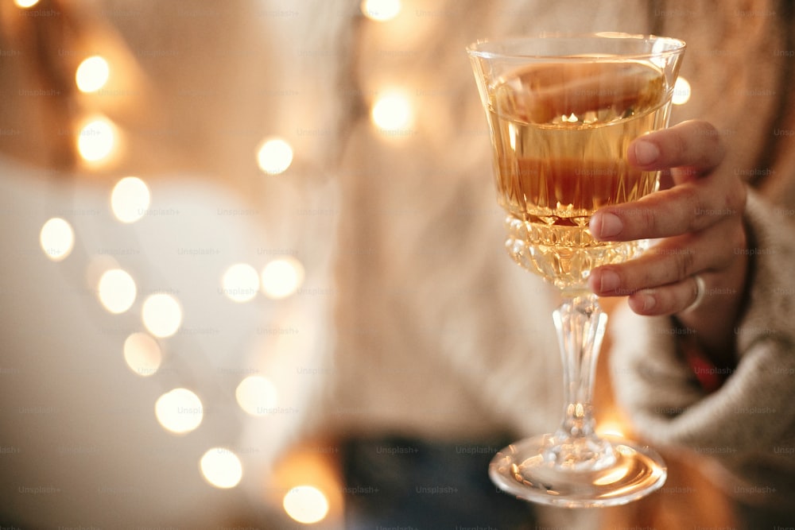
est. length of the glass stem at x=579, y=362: 5.7 cm.
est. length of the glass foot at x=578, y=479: 6.6 cm.
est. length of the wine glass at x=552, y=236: 17.1 cm.
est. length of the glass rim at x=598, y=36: 8.2 cm.
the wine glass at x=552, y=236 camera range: 43.2 cm.
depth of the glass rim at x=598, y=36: 45.0 cm.
